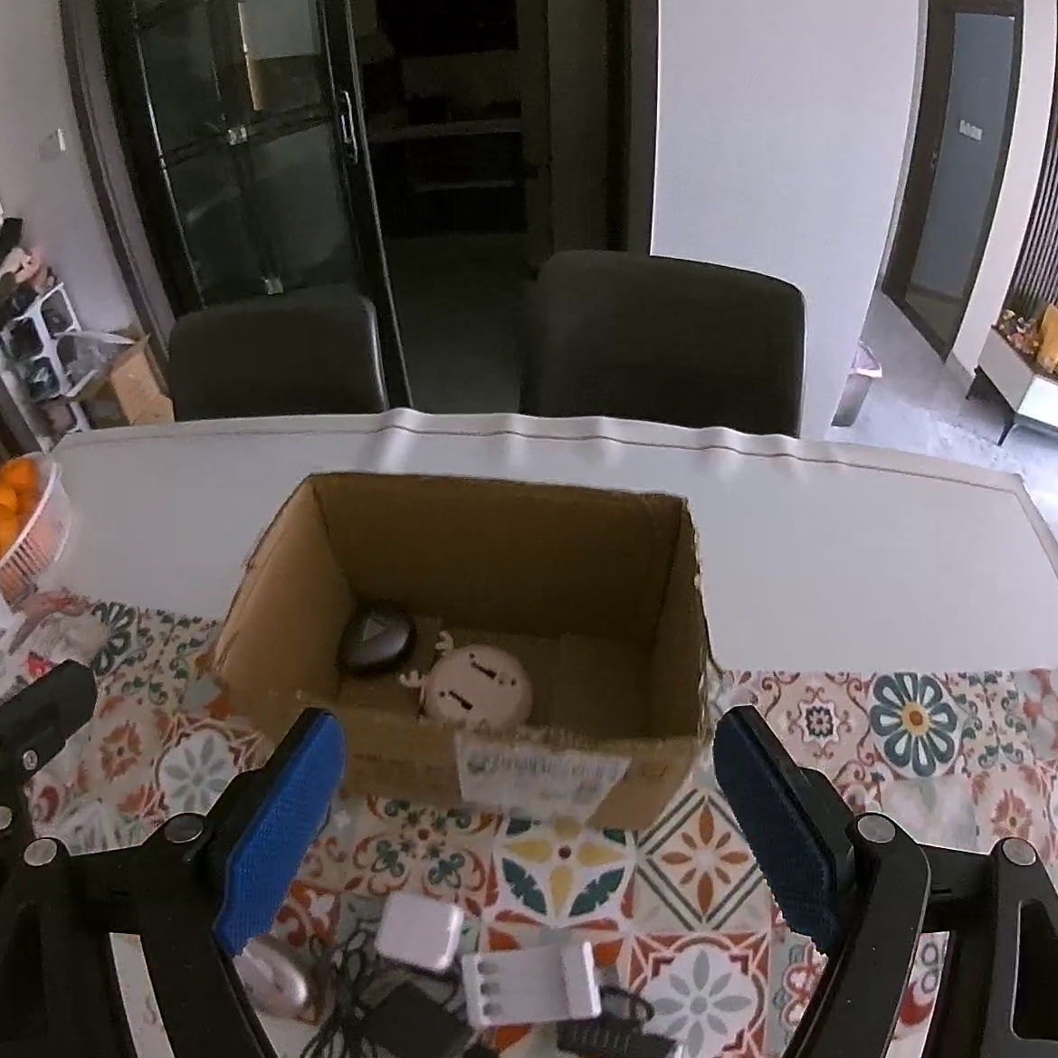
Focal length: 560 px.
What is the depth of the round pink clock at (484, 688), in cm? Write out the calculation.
True size ≈ 6.9 cm
Endpoints: (429, 673), (531, 701)
Size in the image = √((531 − 429)² + (701 − 673)²) = 106 px
Depth = focal length × true size ÷ size in the image = 560 × 6.9 ÷ 106 = 36.5 cm
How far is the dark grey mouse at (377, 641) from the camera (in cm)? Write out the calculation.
True size ≈ 5.4 cm
Endpoints: (365, 677), (390, 608)
Size in the image = √((390 − 365)² + (677 − 608)²) = 73 px
Depth = focal length × true size ÷ size in the image = 560 × 5.4 ÷ 73 = 41.4 cm
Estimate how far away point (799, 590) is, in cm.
44.1
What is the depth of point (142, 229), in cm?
119.5
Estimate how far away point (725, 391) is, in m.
0.695
